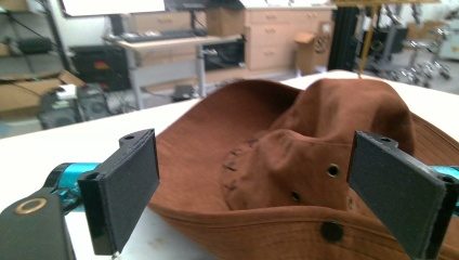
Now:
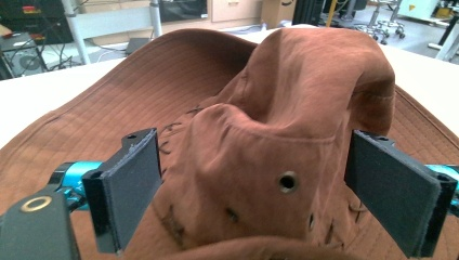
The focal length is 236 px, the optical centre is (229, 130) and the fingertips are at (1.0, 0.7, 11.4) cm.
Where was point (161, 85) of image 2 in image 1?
[224, 121]
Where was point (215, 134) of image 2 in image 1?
[280, 148]
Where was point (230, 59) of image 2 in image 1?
[279, 101]
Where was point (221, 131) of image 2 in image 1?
[285, 145]
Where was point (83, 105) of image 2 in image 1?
[171, 135]
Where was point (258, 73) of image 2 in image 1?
[304, 111]
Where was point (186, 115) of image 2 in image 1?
[244, 144]
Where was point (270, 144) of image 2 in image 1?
[321, 147]
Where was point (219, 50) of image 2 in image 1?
[268, 94]
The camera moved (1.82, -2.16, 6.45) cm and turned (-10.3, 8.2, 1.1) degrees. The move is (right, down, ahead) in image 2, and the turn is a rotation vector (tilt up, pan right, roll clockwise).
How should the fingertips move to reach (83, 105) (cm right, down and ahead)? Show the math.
Same point in image 1: (171, 135)
Lens distortion: small
Without the rotation = (171, 135) rotated by (10.3, -8.2, -1.1) degrees = (132, 93)
Shift in x = 132 − 83 = 49 px
Pixels from centre = 132 − 229 = -97 px
Depth = (focal length × move right − pixels from centre × move ahead) ÷ shift = (236 × 1.82 − (-97) × 6.45) ÷ 49 = (429.52 − (-625.65)) ÷ 49 = 1055.17 ÷ 49 = 21.5 cm
Right of the camera = (x − centre x) × depth ÷ focal length = (83 − 229) × 21.5 ÷ 236 = -13.3 cm
Down from the camera = (y − centre y) × depth ÷ focal length = (105 − 130) × 21.5 ÷ 236 = -2.3 cm
From the fingertips = (right, down, depth) − fingertips = (-13.3, -2.3, 21.5) − (1.0, 0.7, 11.4) = (-14.3, -3.0, 10.1) cm
Between the fingers? no
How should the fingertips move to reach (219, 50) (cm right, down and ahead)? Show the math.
Same point in image 1: (268, 94)
Lens distortion: small
Without the rotation = (268, 94) rotated by (10.3, -8.2, -1.1) degrees = (234, 49)
Shift in x = 234 − 219 = 15 px
Pixels from centre = 234 − 229 = 5 px
Depth = (focal length × move right − pixels from centre × move ahead) ÷ shift = (236 × 1.82 − 5 × 6.45) ÷ 15 = (429.52 − 32.25) ÷ 15 = 397.27 ÷ 15 = 26.5 cm
Right of the camera = (x − centre x) × depth ÷ focal length = (219 − 229) × 26.5 ÷ 236 = -1.1 cm
Down from the camera = (y − centre y) × depth ÷ focal length = (50 − 130) × 26.5 ÷ 236 = -9.0 cm
From the fingertips = (right, down, depth) − fingertips = (-1.1, -9.0, 26.5) − (1.0, 0.7, 11.4) = (-2.1, -9.7, 15.1) cm
Between the fingers? no
